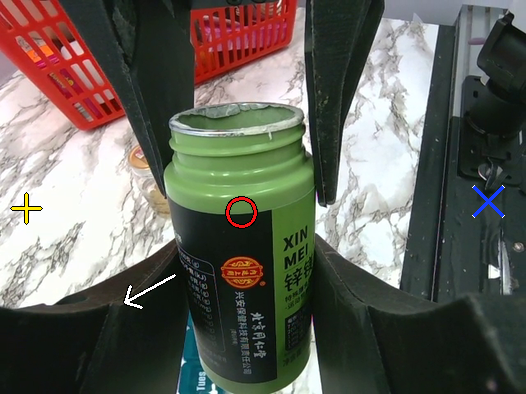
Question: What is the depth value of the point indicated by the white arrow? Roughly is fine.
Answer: 7 cm

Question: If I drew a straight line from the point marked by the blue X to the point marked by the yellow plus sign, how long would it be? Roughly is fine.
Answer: 58 cm

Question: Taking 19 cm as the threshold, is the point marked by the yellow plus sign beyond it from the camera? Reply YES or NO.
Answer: YES

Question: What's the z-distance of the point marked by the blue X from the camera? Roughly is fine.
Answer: 38 cm

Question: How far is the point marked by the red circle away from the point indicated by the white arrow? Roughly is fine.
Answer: 4 cm

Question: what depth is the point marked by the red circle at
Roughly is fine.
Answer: 9 cm

